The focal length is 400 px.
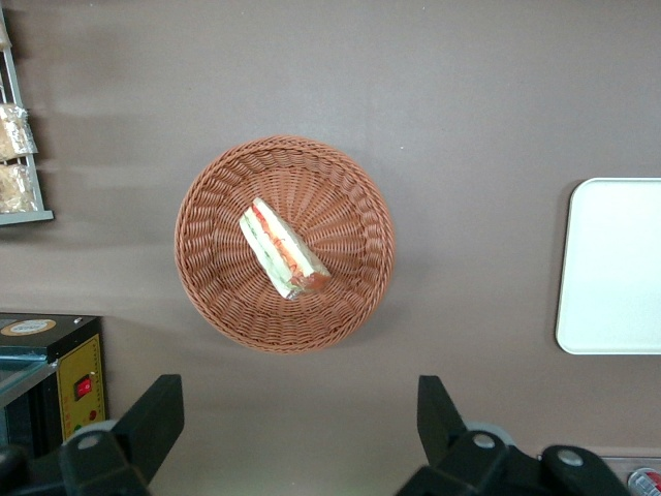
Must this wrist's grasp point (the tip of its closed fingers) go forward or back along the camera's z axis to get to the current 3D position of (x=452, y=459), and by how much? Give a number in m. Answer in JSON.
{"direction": "back", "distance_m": 0.067}

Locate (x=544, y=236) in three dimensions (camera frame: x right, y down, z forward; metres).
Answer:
(0.308, -0.025, 0.581)

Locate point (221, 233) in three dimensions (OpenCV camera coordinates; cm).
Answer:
(-15.9, -2.9, 56.9)

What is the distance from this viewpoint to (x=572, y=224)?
0.576 metres

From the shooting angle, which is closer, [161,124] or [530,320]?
[161,124]

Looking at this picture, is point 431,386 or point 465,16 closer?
point 431,386

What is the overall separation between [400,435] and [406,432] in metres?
0.011

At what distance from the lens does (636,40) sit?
53.5cm

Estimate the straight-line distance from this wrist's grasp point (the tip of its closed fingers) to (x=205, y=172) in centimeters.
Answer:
41.2

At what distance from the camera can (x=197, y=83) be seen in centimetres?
54.3

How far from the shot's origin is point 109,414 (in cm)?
63.1

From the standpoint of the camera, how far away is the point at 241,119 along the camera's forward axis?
0.551 metres

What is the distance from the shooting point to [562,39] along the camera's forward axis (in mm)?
534

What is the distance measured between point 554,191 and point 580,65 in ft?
0.558

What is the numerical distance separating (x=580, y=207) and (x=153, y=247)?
2.040ft

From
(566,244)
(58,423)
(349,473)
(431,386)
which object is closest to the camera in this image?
(431,386)

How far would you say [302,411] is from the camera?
2.066 feet

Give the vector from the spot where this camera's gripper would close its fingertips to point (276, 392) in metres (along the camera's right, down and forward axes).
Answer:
(-0.077, 0.164, 0.461)

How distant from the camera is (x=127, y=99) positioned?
546 millimetres

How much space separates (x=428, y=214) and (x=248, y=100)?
296mm

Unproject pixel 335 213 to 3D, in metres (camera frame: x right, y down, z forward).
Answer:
(0.003, -0.056, 0.560)

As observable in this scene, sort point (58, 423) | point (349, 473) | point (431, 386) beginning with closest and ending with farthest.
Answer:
1. point (431, 386)
2. point (58, 423)
3. point (349, 473)

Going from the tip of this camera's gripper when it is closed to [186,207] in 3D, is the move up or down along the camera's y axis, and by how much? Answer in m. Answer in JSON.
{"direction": "up", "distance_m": 0.113}

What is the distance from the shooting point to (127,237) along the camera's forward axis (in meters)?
0.580

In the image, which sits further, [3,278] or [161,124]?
[3,278]

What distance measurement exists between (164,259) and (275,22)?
1.195ft

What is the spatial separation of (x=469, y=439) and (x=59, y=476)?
102 millimetres
